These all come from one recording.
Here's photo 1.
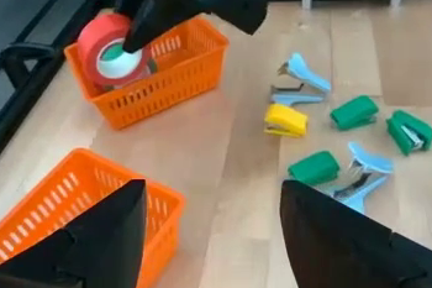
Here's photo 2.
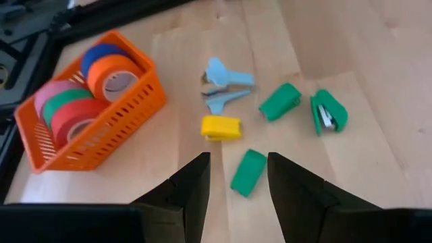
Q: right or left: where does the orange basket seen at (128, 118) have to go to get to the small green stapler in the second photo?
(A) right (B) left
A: (A)
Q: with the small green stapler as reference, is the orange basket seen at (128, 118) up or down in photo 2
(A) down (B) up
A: (B)
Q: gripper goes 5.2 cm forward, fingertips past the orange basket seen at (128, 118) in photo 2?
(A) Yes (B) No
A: (B)
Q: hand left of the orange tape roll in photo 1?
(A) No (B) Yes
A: (A)
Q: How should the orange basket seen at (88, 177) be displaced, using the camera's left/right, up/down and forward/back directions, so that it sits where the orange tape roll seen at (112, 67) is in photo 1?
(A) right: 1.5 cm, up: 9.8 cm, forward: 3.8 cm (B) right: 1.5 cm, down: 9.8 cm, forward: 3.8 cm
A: (A)
